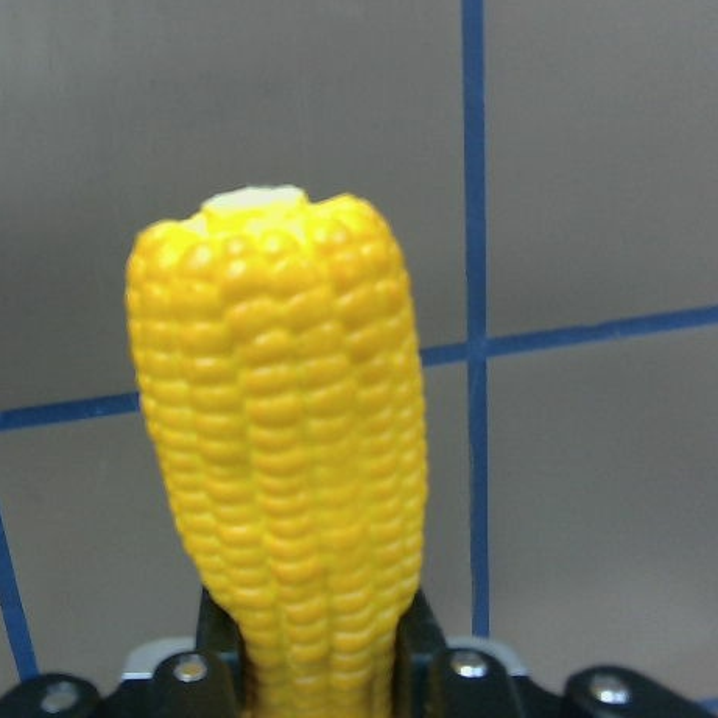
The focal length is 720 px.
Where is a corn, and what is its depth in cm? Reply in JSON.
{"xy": [271, 320], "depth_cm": 10.4}
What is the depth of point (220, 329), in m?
0.10
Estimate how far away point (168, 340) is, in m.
0.11
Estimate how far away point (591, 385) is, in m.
0.35
